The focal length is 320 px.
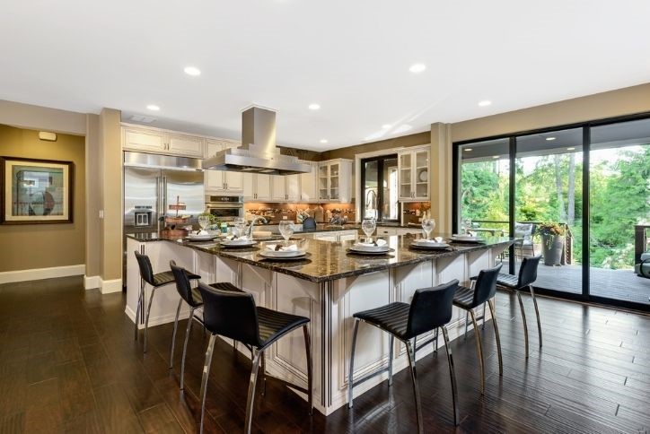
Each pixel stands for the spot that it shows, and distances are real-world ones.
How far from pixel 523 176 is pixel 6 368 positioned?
20.1ft

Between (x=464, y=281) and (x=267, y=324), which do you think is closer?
(x=267, y=324)

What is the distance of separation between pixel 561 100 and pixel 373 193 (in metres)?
3.58

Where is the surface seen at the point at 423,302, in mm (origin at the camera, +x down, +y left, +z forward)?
(433, -496, 1632)

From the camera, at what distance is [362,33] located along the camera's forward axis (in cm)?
264

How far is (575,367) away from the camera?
2.45 m

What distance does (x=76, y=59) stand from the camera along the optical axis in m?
3.09

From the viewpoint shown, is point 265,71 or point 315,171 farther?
point 315,171

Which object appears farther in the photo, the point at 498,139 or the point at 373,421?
the point at 498,139

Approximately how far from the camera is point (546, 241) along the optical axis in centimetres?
485

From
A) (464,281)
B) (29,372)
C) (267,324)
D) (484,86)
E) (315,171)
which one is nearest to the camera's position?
(267,324)

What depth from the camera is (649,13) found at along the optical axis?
2377 mm

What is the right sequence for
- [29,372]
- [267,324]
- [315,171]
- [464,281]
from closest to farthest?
[267,324] < [29,372] < [464,281] < [315,171]

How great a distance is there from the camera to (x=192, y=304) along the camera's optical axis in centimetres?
216

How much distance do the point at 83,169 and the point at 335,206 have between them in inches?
197

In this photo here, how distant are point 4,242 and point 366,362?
6.26 m

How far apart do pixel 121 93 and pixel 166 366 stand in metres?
3.29

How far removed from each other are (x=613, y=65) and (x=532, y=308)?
8.93 ft

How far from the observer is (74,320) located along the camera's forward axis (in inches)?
137

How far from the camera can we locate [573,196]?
436 cm

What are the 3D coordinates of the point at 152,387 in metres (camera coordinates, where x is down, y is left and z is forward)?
(1.15, 1.17, 2.18)

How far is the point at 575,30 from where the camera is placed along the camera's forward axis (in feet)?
8.49

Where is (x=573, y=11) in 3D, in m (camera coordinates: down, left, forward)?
(-1.49, -1.80, 2.34)
